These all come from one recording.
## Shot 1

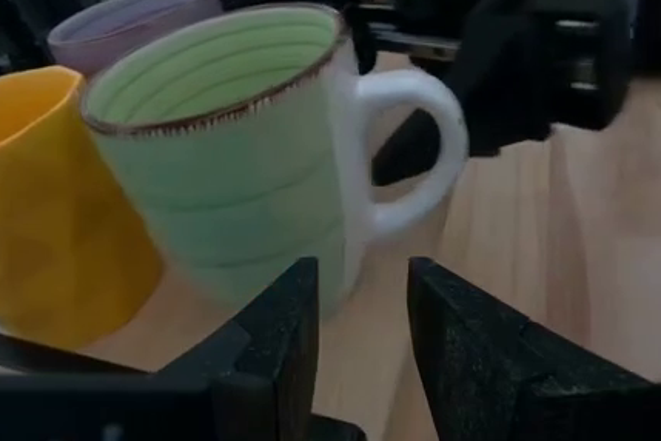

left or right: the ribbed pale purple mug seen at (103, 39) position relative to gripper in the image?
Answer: left
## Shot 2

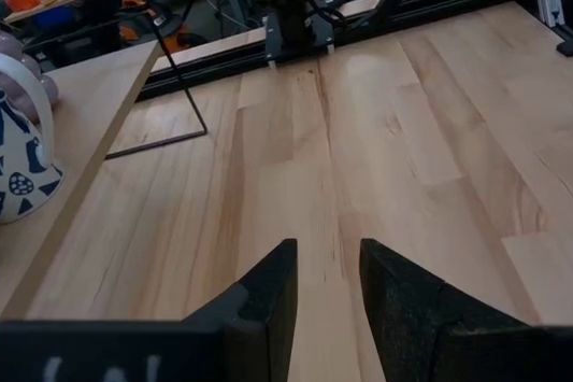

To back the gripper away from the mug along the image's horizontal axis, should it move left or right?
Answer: right
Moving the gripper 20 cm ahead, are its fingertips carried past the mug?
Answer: yes
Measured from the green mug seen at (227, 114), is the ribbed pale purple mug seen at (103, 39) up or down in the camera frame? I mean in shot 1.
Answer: up
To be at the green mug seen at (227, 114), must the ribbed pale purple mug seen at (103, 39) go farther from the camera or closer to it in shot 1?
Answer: closer
